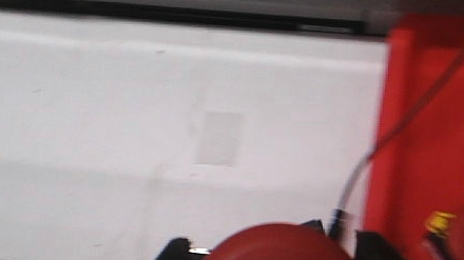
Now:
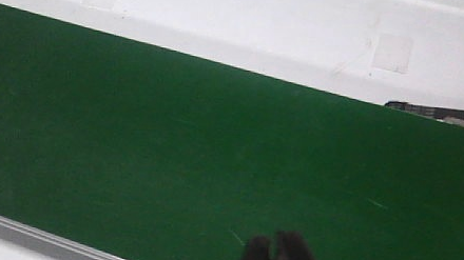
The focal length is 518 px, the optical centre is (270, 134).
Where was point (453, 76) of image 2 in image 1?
[292, 161]
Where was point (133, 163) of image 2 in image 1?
out of view
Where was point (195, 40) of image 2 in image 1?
out of view
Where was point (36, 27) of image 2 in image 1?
out of view
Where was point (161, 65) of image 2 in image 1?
out of view
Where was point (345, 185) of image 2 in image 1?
out of view
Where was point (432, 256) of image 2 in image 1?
out of view
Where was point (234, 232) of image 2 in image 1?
out of view
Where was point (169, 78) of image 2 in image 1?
out of view
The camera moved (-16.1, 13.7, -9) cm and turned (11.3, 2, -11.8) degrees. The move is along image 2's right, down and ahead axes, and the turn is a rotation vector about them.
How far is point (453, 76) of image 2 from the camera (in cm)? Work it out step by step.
Same point in image 1: (292, 161)
Lens distortion: small
With the camera's turn undone = (292, 161) rotated by (-11.3, -2, 11.8) degrees = (257, 267)
Disparity in x = 257 − 453 = -196 px
Pixels from centre = 257 − 270 = -13 px
Depth = (focal length × move right − pixels from centre × move ahead) / disparity = (518 × (-16.1) − (-13) × (-9)) / (-196) = (-8339.8 − 117) / (-196) = -8456.8 / (-196) = 43.1 cm
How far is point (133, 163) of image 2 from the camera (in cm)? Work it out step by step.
Same point in image 1: out of view, so can't triangulate
Depth by eye ≈ 32.0 cm
